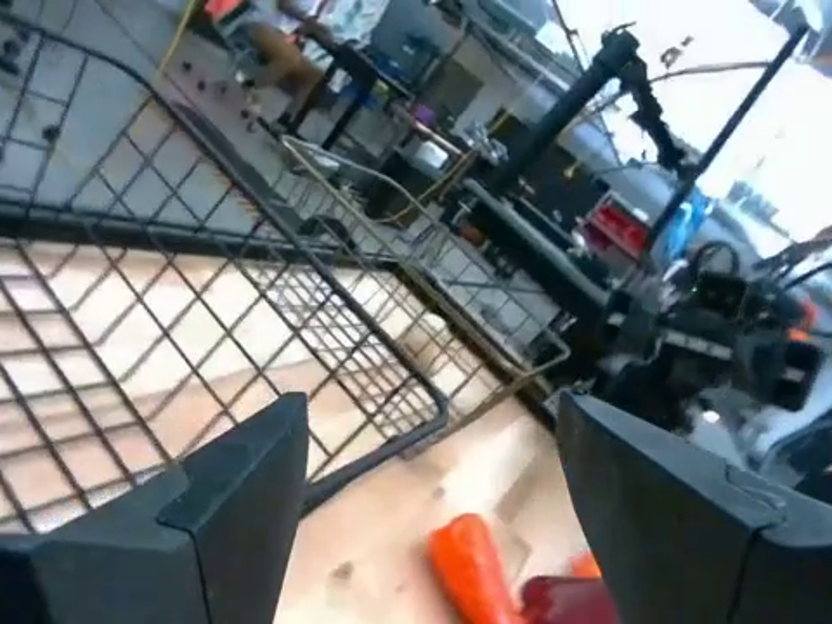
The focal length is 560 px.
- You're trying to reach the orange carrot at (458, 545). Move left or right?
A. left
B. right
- B.
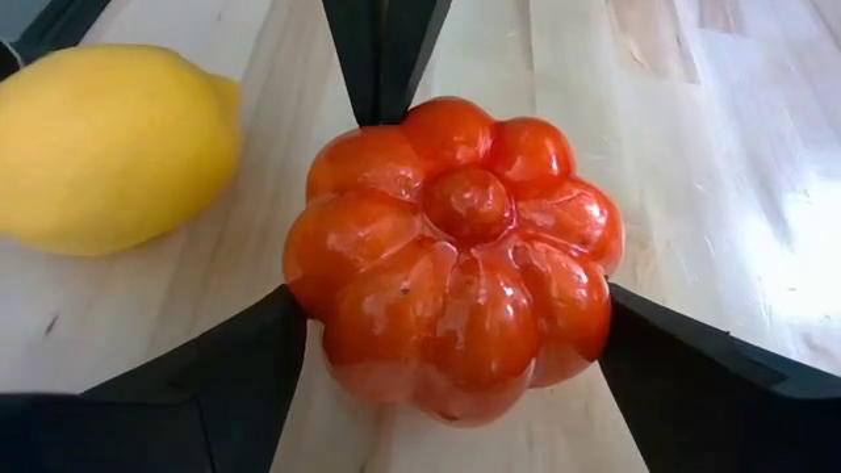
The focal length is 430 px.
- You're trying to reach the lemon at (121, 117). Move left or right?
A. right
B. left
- B.
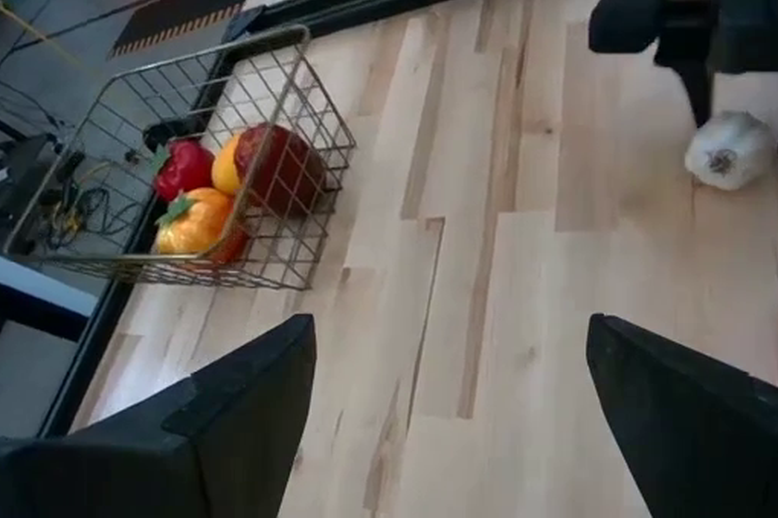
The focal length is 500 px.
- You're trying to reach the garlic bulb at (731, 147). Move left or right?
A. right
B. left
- A.
